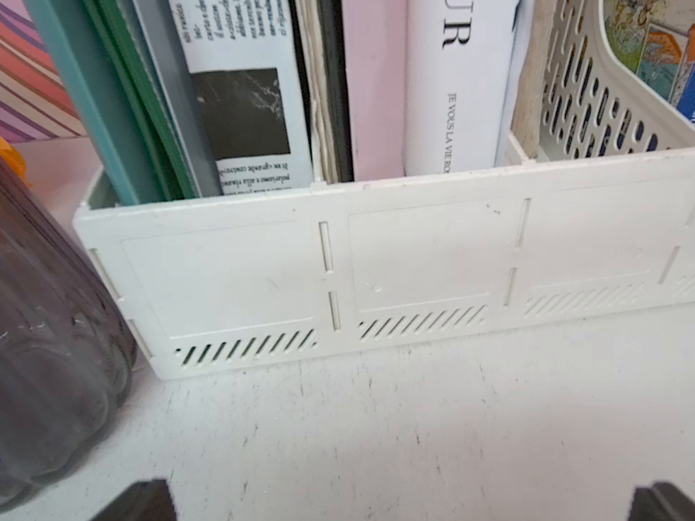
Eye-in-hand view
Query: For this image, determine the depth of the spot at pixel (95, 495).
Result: 20.0 cm
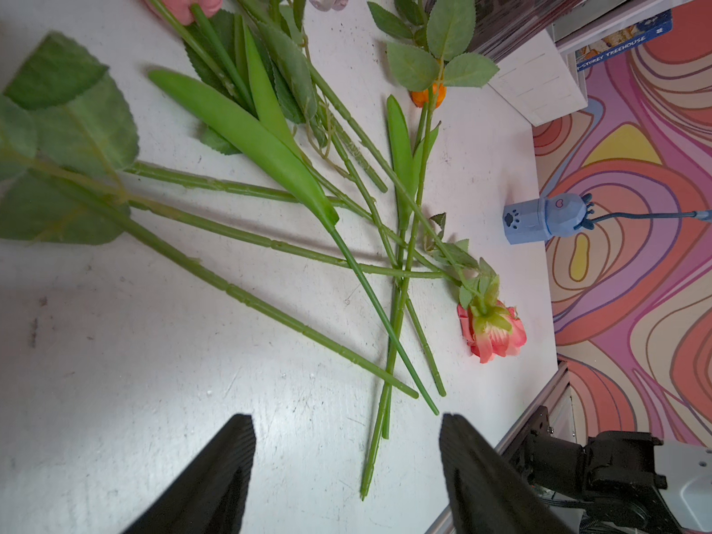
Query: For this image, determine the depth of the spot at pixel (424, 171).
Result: 28.6 cm
